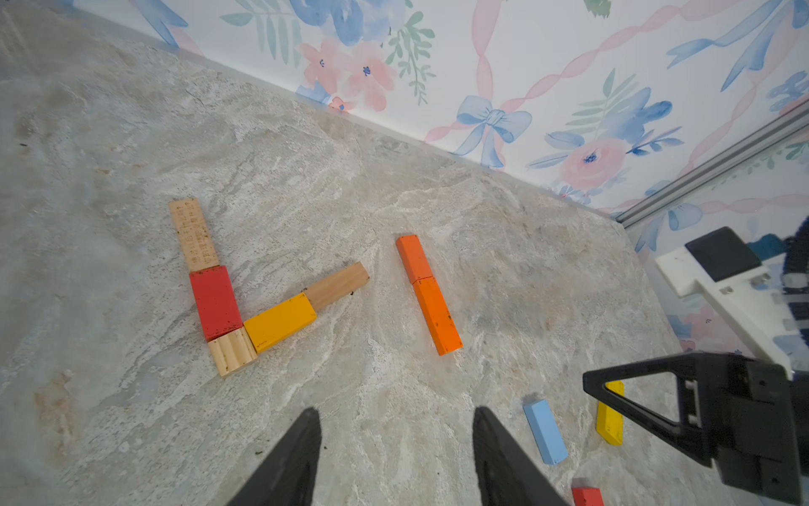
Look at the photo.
Q: Give the lateral move that would center the gripper on the ridged wooden block at (231, 357). Measure in m. Roughly is fine. Digits only. Use signs: + is left.
A: 0.14
Q: How far do I shift left or right to line up with the plain wooden bar at (338, 285), in m? Roughly is fine. Digits only. Use signs: + is left.
A: 0.07
Q: Hey, is the red block at (215, 302) within 0.1 metres of your fingertips right now? Yes or no?
A: No.
Q: Where does the long wooden bar at (194, 235) sit, left or right, with respect to the gripper?
A: left
Q: Which direction, left or right, aligns the end effector with the yellow block at (281, 322)?
A: left
